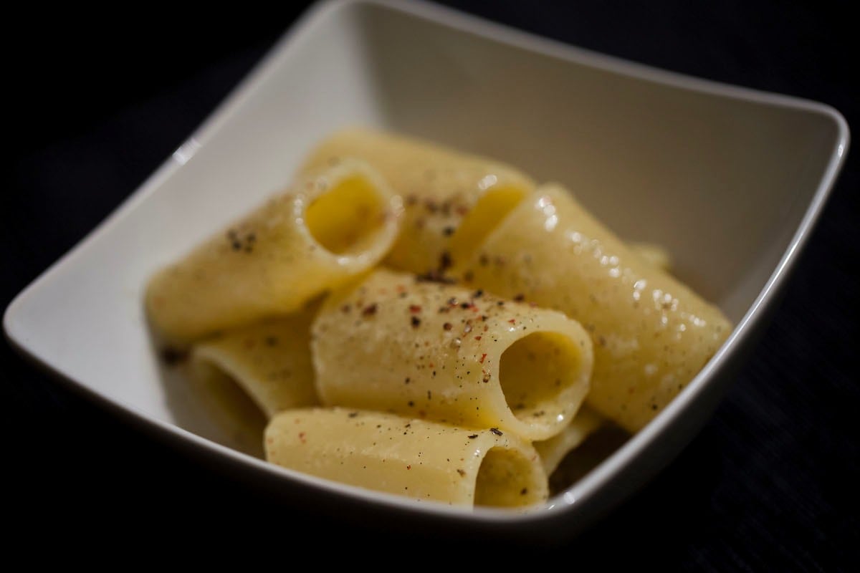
Check whether the width of the tube pasta @ (451, 354) is under 1 centimeter. Reply YES or NO.
NO
What's the real length of the tube pasta @ (451, 354), longest dimension in centimeters? Round it. Digits only.
4
Report the depth value at the tube pasta @ (451, 354). Use centimeters. Round it. Digits only.
20
